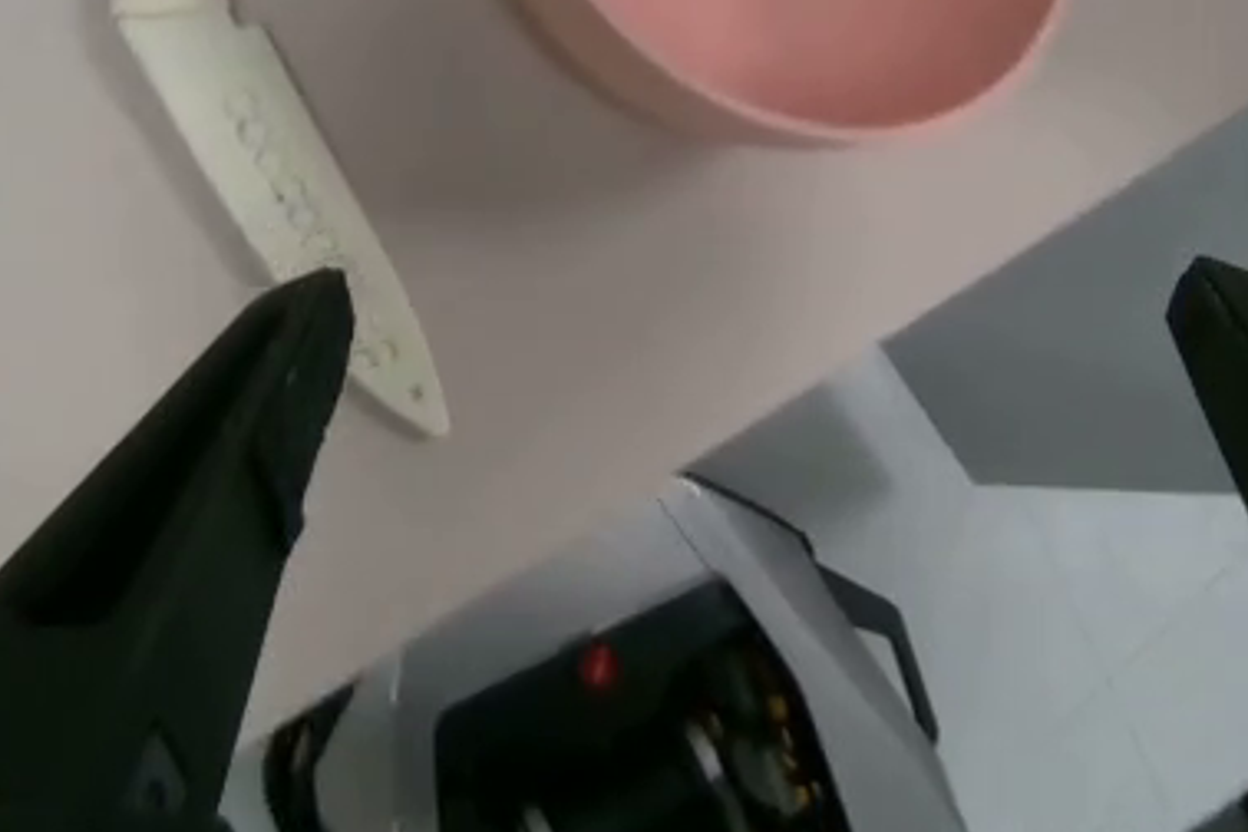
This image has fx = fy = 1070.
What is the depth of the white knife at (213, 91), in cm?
24.9
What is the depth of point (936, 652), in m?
1.211
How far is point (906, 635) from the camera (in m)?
1.134
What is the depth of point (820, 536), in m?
1.159
